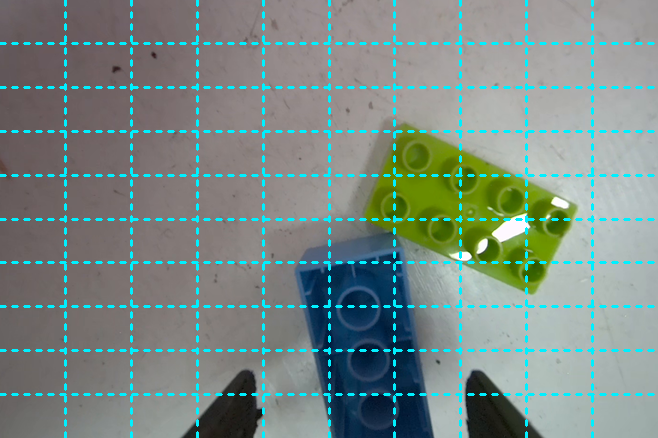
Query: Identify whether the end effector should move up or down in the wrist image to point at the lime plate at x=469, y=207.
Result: up
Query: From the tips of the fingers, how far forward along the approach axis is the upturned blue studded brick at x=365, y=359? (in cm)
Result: 0.9
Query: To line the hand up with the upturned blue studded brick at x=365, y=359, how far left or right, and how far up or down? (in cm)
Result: 0.3 to the right / 0.4 up
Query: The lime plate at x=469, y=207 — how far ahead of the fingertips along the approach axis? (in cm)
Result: 3.0
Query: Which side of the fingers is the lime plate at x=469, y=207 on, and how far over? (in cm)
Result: 3.6 to the right
